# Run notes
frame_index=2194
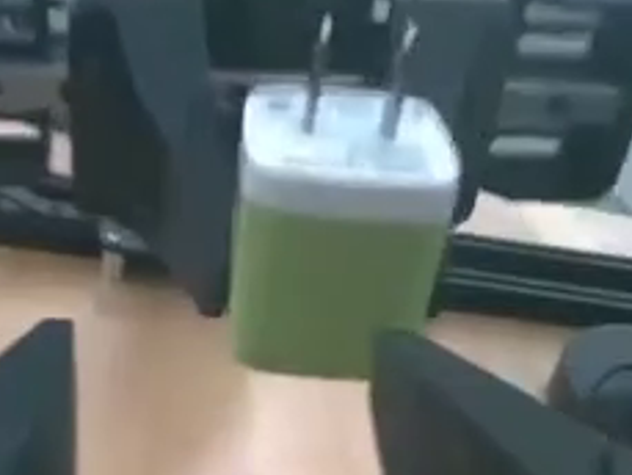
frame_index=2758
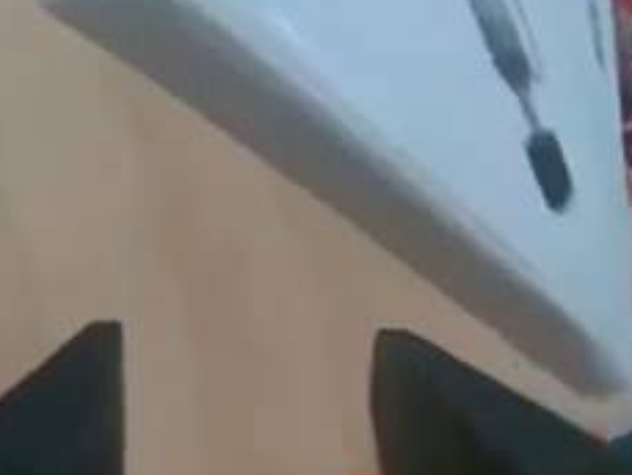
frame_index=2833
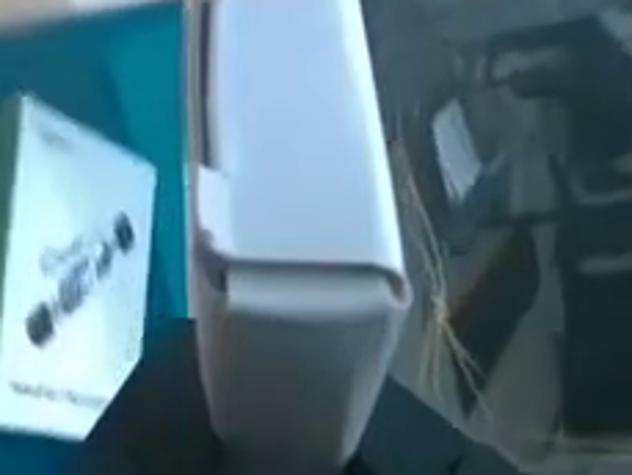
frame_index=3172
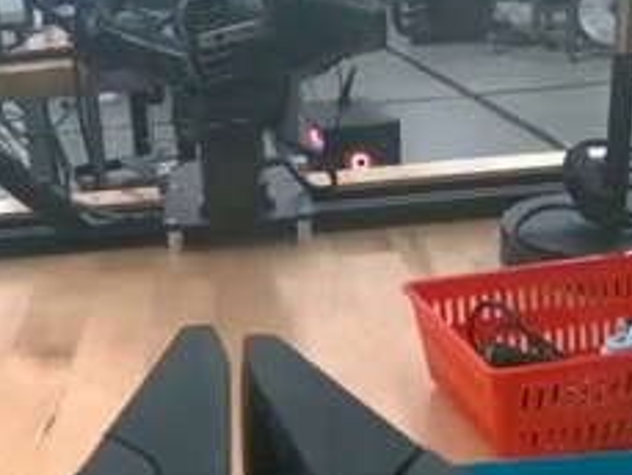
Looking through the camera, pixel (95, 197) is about 0.86 meters away.
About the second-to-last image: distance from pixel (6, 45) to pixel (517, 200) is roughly 3.90 meters
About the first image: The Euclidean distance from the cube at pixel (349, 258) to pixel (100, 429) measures 0.30 meters.
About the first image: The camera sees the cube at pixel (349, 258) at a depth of 0.14 meters.
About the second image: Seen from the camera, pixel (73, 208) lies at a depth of 0.29 meters.
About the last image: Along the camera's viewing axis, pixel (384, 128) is 2.75 meters out.
